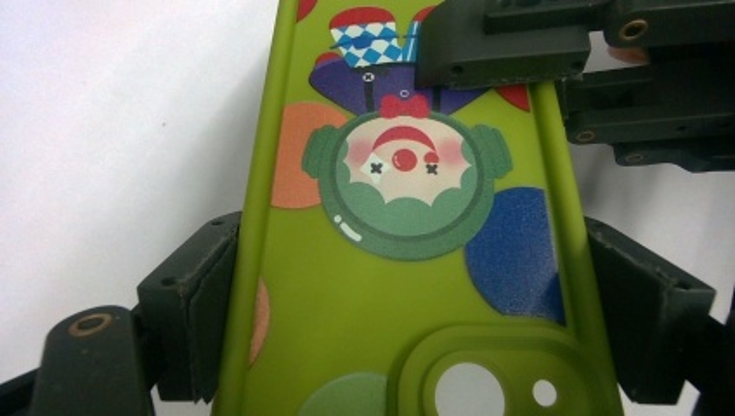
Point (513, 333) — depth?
Its depth is about 66 millimeters.
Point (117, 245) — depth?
Its depth is about 147 millimeters.
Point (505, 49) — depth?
Its depth is about 77 millimeters.
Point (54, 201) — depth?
Its depth is about 149 millimeters.
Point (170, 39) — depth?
Its depth is about 175 millimeters.
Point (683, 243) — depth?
Its depth is about 174 millimeters.
